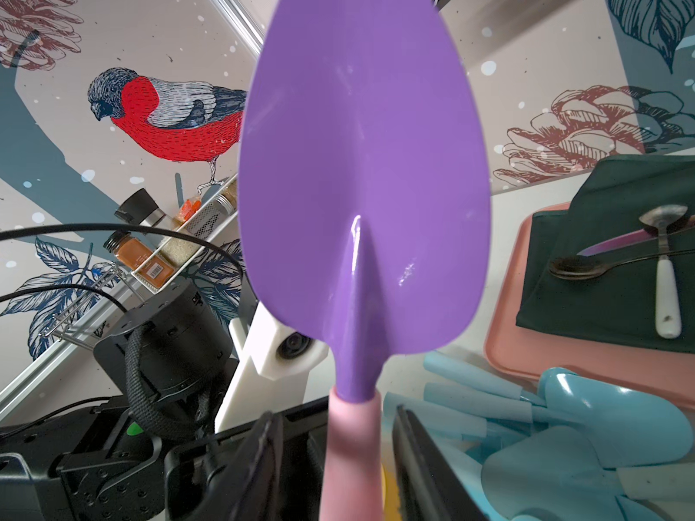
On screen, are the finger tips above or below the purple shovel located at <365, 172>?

below

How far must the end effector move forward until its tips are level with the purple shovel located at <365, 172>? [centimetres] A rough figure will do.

roughly 2 cm

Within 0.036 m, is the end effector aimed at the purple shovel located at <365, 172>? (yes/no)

no

